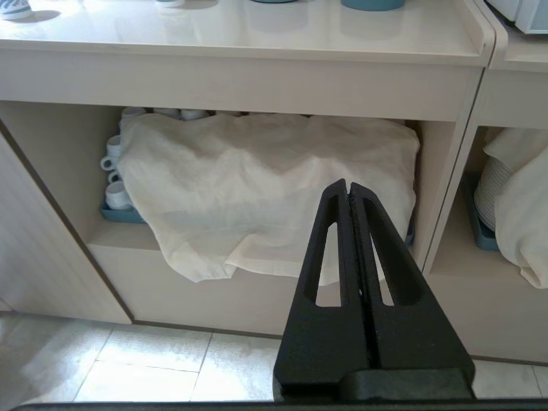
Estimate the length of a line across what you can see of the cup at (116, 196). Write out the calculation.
Real size ≈ 7.1 cm
Endpoints: (110, 184), (122, 209)
Size in the image = √((122 − 110)² + (209 − 184)²) = 28 px
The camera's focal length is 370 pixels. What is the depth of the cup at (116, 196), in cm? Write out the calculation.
Depth = focal length × real size ÷ size in the image = 370 × 7.1 ÷ 28 = 93.8 cm
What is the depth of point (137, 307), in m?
1.099
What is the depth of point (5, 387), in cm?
106.1
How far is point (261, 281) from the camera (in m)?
0.936
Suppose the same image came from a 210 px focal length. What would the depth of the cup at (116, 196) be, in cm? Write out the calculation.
Depth = focal length × real size ÷ size in the image = 210 × 7.1 ÷ 28 = 53.2 cm
